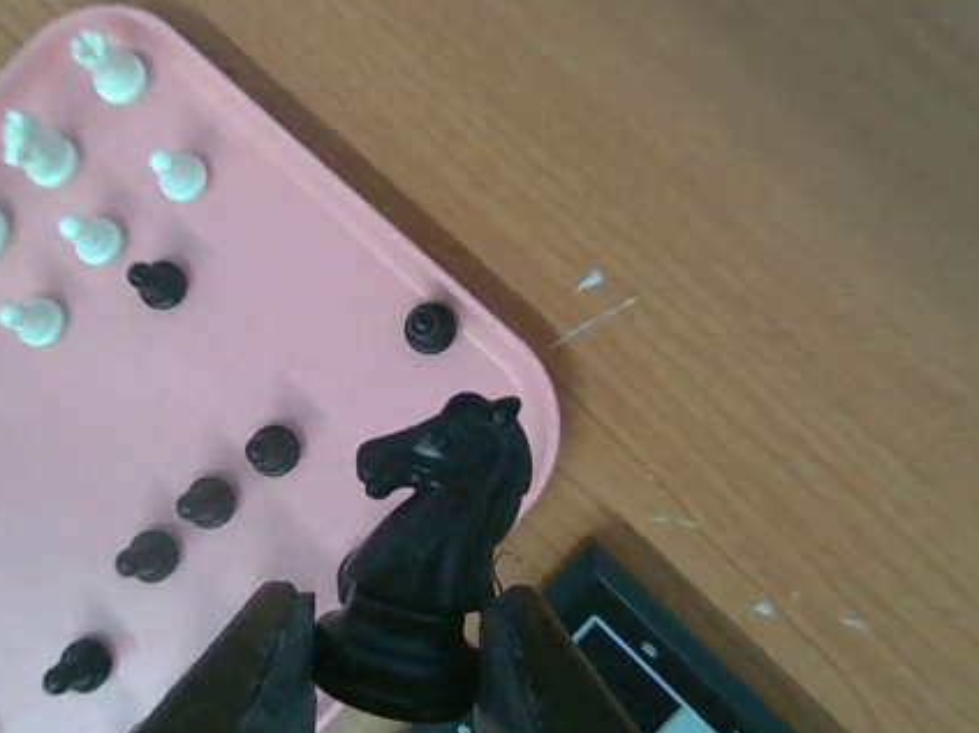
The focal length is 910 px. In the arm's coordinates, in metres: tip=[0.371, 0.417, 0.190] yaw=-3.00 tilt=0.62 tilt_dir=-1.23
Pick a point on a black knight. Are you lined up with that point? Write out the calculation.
Black knight: at (440, 500)
Spot straight below the gripper: (404, 634)
Offset right in the image ≈ 0.005 m
Offset up in the image ≈ 0.014 m
Image right, in the arm's axes = (cos(yaw), sin(yaw)) = (cos(-3.00), sin(-3.00)) = (-0.990, -0.141)
Image up, in the arm's axes = (-sin(yaw), cos(yaw)) = (0.141, -0.990)
Move = offset right × image right + offset up × image up = 0.005 × (-0.990, -0.141) + 0.014 × (0.141, -0.990) = (-0.003, -0.015) m
Goal = tip + move = (0.371, 0.417) + (-0.003, -0.015) = (0.368, 0.402) m
Distance to move = √((-0.003)² + (-0.015)²) = 0.015 m
Lined up (within 0.02 m)? 0.015 < 0.02, so yes
